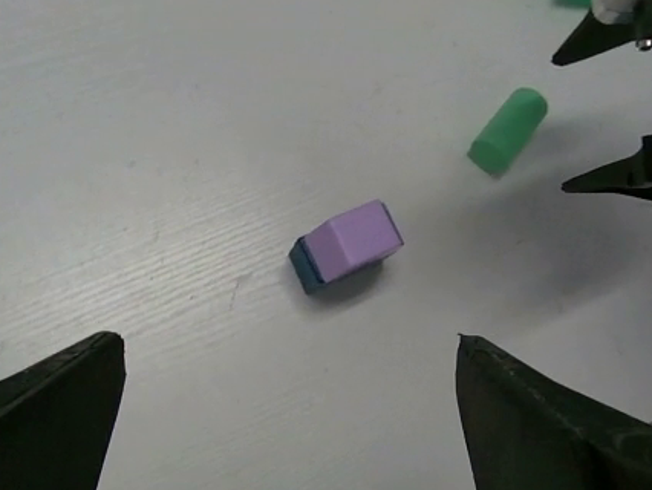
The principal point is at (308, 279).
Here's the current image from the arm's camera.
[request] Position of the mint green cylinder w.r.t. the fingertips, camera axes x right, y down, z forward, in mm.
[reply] (146, -120, 270)
